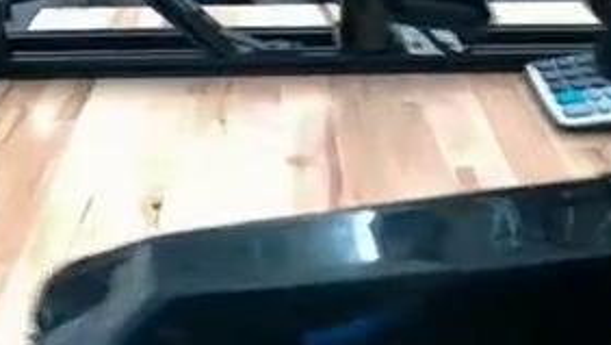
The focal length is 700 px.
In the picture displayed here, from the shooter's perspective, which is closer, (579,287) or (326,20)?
(579,287)

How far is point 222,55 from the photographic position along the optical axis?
0.682 m

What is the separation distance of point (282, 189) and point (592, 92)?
0.976ft

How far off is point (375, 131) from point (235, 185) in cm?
13.9

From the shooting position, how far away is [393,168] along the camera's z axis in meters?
0.548

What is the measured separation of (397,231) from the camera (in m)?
0.072

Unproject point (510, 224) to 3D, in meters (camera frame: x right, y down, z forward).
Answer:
(0.022, 0.006, 0.074)

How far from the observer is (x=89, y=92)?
653mm

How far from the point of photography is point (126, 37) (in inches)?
28.23

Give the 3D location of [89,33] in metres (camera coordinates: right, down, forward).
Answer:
(-0.221, -0.141, 0.725)

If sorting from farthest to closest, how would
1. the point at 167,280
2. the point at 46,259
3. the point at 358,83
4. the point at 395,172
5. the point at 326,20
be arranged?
the point at 326,20 > the point at 358,83 > the point at 395,172 > the point at 46,259 > the point at 167,280

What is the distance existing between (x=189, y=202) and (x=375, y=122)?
18.7 centimetres

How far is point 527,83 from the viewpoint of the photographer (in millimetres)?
671

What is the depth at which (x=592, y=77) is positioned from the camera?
643 mm

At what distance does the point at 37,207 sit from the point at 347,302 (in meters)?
0.479

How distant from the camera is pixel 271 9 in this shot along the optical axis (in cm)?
80.9

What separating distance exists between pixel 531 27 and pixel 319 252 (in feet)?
2.385

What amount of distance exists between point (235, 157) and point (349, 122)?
110 mm

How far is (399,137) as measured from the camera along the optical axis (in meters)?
0.589

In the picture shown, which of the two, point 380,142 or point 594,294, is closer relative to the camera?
point 594,294

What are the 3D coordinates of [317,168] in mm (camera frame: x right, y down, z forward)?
(9, -3, 547)

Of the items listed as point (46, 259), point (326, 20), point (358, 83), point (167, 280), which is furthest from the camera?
point (326, 20)

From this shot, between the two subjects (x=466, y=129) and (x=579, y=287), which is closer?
(x=579, y=287)
